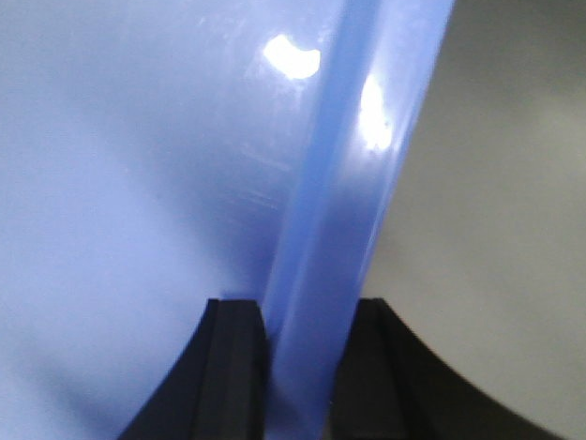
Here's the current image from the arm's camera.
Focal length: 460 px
Could you tell me how far apart point [122, 241] and point [218, 408] really are? Give it in inches. -> Roughly 2.9 inches in a straight line.
What's the camera's distance to point [436, 36]? Give it in inches. -> Maybe 3.5 inches.
Distance of point [122, 241] from the lens? Give it in inches. -> Point [122, 241] sits about 5.2 inches away.
Measure the straight-line distance from point [180, 280] to point [432, 413]. Give it in inches. -> Around 3.4 inches.
Please tell me the depth of point [180, 280] as seen from the camera. Give it in inches. -> 5.3 inches, roughly.
What's the depth of point [218, 408] in this frame? Give it in inches. -> About 2.9 inches.
Is the gap between the camera and point [432, 413] smaller than 4.3 inches? -> yes
please estimate depth for point [260, 280]
Give it in inches. -> Close to 5.2 inches.
